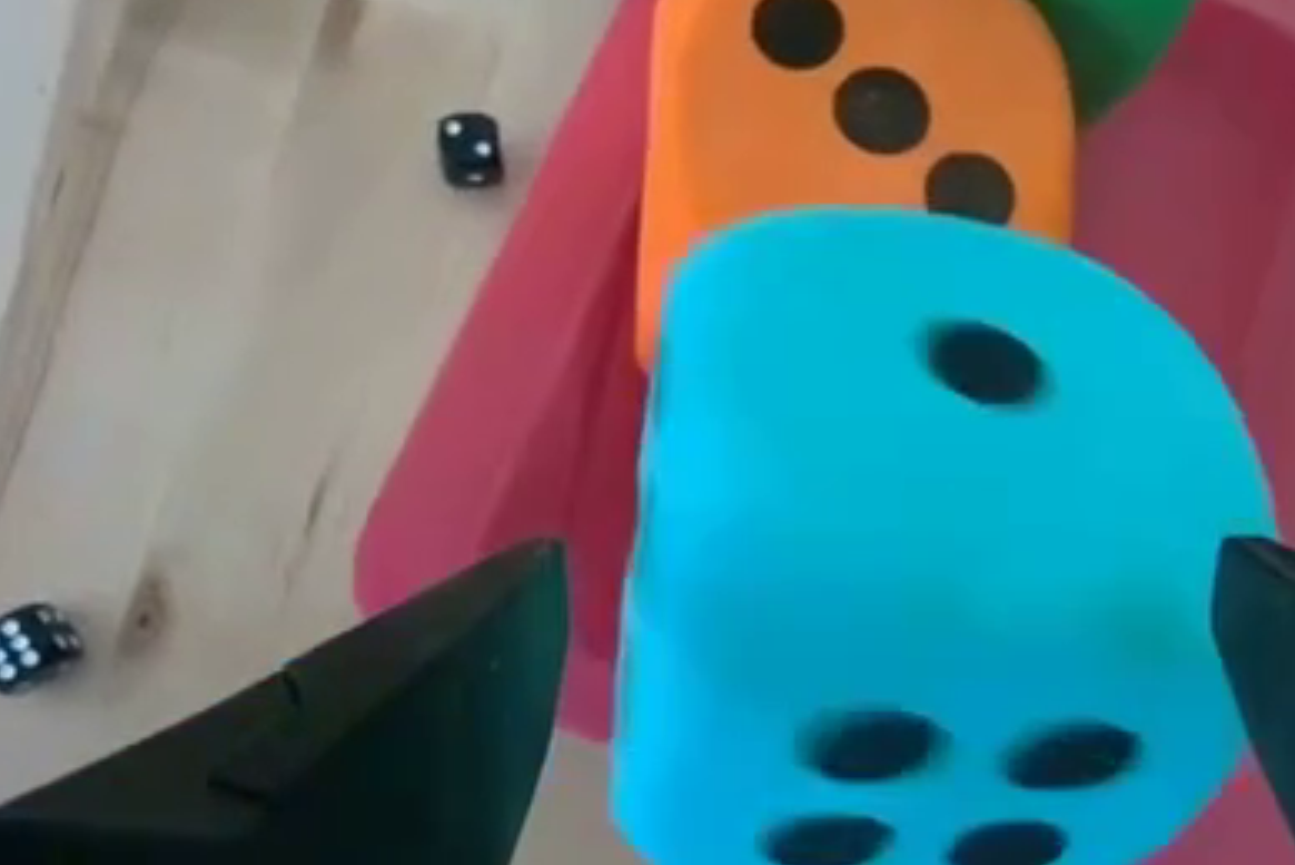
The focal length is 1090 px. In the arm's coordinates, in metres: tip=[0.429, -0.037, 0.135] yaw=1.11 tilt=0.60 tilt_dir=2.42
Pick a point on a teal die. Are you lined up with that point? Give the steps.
Teal die: at (952, 472)
Going straight down, the gripper lands at: (877, 582)
Offset right in the image ≈ 0.010 m
Offset up in the image ≈ 0.013 m
Image right, in the arm's axes = (cos(yaw), sin(yaw)) = (cos(1.11), sin(1.11)) = (0.445, 0.896)
Image up, in the arm's axes = (-sin(yaw), cos(yaw)) = (-0.896, 0.445)
Move = offset right × image right + offset up × image up = 0.010 × (0.445, 0.896) + 0.013 × (-0.896, 0.445) = (-0.007, 0.015) m
Target = tip + move = (0.429, -0.037) + (-0.007, 0.015) = (0.422, -0.022) m
Length of the move = √((-0.007)² + 0.015²) = 0.017 m
Lined up (within 0.02 m)? 0.017 < 0.02, so yes
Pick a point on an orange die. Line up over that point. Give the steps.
Orange die: at (856, 58)
Going straight down, the gripper lands at: (877, 582)
Offset right in the image ≈ 0.011 m
Offset up in the image ≈ 0.096 m
Image right, in the arm's axes = (cos(yaw), sin(yaw)) = (cos(1.11), sin(1.11)) = (0.445, 0.896)
Image up, in the arm's axes = (-sin(yaw), cos(yaw)) = (-0.896, 0.445)
Move = offset right × image right + offset up × image up = 0.011 × (0.445, 0.896) + 0.096 × (-0.896, 0.445) = (-0.081, 0.053) m
Target = tip + move = (0.429, -0.037) + (-0.081, 0.053) = (0.348, 0.016) m
Length of the move = √((-0.081)² + 0.053²) = 0.097 m
Lined up already (within 0.02 m)? 0.097 ≥ 0.02, so no
